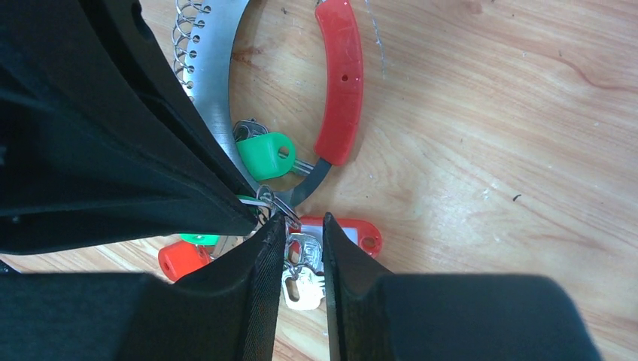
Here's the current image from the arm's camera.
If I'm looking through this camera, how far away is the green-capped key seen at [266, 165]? I'd say 16.3 centimetres.
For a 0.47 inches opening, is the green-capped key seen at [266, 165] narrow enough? Nope
